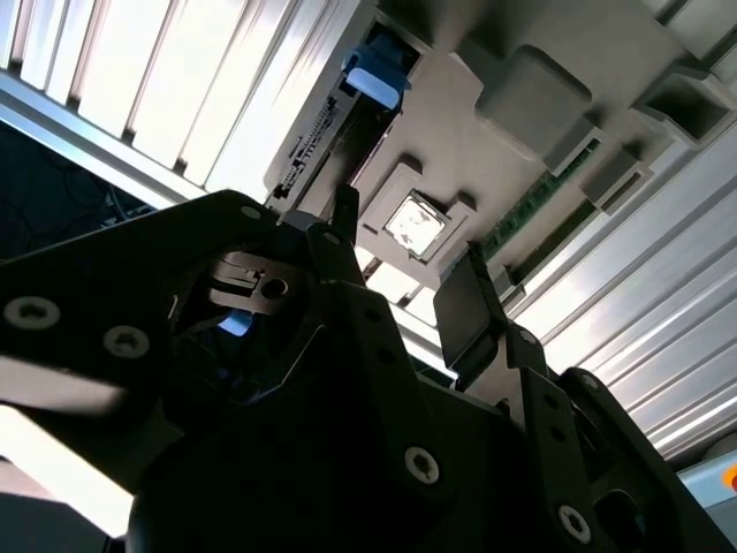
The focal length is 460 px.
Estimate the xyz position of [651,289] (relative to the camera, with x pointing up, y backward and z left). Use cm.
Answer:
(-1.2, -35.3, -22.2)

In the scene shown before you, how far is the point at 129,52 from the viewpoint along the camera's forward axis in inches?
11.37

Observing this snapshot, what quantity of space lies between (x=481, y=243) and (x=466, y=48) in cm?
13.3

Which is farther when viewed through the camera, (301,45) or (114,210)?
(114,210)

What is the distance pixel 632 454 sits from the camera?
100 mm

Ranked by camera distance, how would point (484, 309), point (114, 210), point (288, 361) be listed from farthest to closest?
point (114, 210) > point (484, 309) > point (288, 361)

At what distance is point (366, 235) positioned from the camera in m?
0.336

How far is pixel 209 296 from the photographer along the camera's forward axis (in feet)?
0.332

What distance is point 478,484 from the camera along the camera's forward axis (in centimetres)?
7.5

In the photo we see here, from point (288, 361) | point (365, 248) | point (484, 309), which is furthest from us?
point (365, 248)

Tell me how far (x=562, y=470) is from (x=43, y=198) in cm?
155.0

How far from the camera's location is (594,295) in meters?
0.360

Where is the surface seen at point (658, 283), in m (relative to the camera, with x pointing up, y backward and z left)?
(-0.008, -0.350, -0.225)

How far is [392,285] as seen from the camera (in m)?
0.369

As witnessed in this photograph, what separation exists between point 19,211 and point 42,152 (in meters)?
0.216

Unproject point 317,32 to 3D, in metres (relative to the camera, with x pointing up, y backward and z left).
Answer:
(0.147, -0.275, 0.030)

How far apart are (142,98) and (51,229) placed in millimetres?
1283

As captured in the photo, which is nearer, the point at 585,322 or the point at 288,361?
the point at 288,361

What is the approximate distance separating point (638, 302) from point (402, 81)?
31.3 centimetres

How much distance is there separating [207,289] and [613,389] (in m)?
0.415

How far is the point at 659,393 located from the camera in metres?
0.408

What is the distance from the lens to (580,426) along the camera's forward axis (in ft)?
0.361

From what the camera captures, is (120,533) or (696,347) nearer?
(120,533)
